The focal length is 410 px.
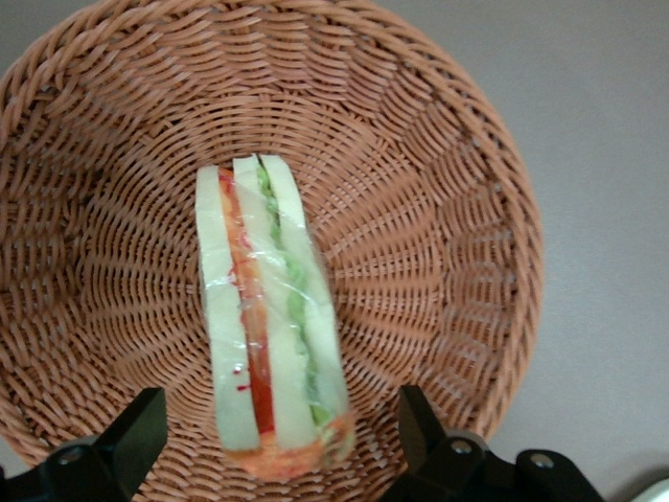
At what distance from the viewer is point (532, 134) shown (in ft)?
0.785

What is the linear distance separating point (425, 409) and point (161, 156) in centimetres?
19.0

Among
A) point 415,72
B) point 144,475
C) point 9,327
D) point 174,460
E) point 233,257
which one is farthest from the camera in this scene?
point 174,460

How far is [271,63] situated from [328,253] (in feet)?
0.345

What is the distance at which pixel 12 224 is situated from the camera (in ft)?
0.670

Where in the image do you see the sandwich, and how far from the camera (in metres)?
(270,345), 0.150 metres

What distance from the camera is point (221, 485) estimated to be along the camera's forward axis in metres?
0.236

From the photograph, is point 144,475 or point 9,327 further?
point 9,327

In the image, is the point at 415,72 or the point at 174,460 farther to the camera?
the point at 174,460

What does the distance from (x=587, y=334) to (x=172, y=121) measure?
285mm

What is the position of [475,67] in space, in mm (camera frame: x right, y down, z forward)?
(79, -109, 233)

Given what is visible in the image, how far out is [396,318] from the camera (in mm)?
239

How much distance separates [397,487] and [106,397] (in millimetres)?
219

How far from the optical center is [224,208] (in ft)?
0.593

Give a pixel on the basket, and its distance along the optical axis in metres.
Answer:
(440, 209), 0.232 metres

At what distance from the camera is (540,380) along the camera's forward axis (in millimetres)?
265

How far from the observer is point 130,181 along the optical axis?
22.8cm

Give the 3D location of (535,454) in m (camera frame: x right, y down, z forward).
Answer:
(0.050, 0.050, 0.101)

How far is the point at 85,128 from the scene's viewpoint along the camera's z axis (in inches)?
8.15
